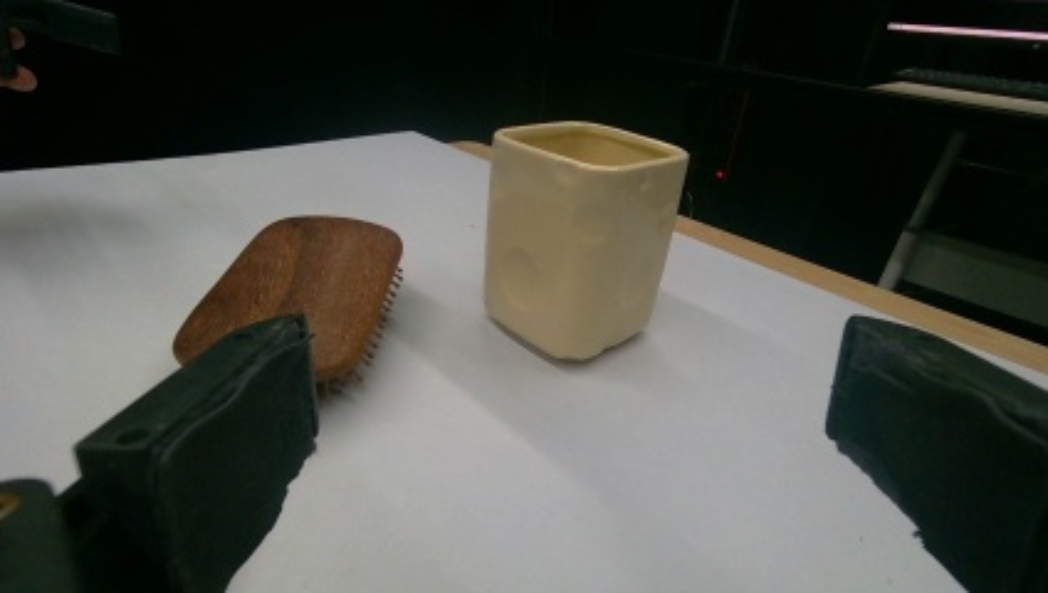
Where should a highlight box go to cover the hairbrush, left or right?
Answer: Left
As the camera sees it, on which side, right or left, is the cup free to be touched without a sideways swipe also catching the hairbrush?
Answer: Right
